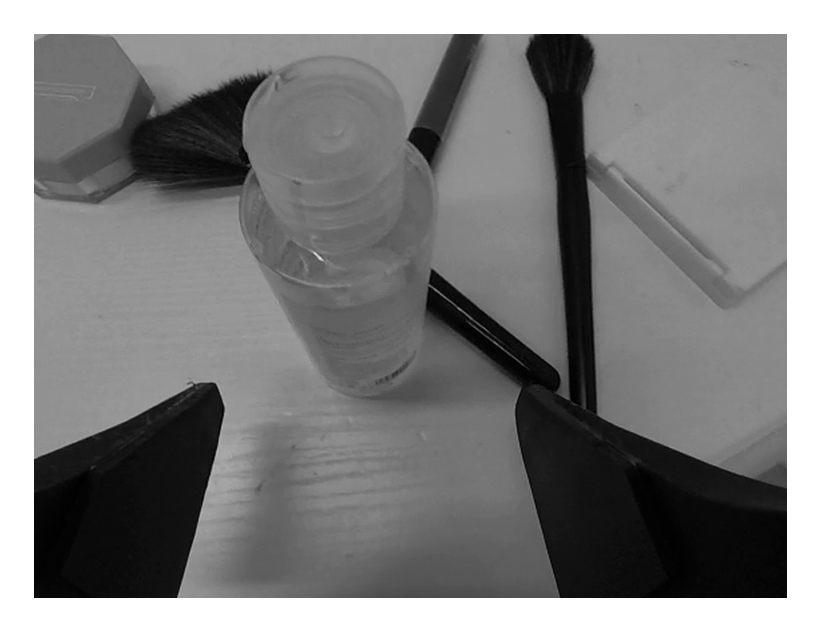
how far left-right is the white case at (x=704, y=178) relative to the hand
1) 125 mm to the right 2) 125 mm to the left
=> 1)
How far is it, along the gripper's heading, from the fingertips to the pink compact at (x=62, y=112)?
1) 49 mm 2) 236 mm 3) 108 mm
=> 3)
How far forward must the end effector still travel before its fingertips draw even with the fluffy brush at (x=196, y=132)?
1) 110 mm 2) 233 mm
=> 1)
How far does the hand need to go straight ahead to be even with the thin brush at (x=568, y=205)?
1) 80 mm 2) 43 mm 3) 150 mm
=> 1)
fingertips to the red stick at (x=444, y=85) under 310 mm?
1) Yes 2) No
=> 1)
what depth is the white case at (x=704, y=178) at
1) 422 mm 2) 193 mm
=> 2)
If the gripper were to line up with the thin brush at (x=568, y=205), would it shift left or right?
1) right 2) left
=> 1)
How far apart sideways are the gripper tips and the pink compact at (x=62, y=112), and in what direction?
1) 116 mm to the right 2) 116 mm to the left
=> 2)
